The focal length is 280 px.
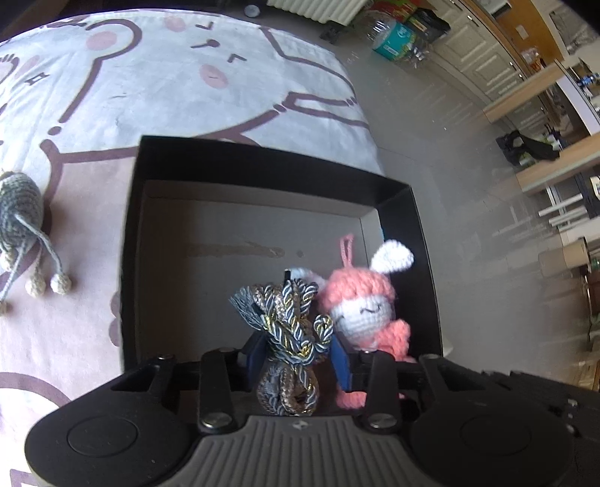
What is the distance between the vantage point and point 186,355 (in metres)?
0.166

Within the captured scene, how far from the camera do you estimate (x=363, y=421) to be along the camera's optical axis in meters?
0.060

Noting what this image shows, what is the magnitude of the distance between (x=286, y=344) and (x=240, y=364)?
3.3 cm

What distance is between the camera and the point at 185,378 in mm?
90

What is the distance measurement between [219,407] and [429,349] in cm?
16.7

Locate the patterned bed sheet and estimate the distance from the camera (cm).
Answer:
[180,90], 21.4 cm

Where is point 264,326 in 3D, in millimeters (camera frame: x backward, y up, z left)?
(-143, -27, 18)

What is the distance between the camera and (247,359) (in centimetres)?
10.7

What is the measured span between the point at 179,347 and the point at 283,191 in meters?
0.132

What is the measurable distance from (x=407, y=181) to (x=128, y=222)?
2.093ft

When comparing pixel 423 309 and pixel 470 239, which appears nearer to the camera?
pixel 423 309

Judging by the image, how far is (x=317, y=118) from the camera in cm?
28.0

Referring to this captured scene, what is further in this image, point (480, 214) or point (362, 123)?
point (480, 214)

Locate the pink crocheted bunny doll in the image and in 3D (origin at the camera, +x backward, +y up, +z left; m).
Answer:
(362,311), at (-0.181, -0.025, -0.042)

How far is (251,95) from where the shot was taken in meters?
0.249

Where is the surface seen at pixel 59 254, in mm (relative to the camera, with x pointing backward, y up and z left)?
(-140, 13, 165)

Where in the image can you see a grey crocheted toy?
(18, 217)

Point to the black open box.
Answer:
(131, 239)

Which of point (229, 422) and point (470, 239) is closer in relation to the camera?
point (229, 422)

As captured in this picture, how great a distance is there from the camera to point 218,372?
0.278ft

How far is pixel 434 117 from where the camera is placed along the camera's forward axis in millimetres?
829
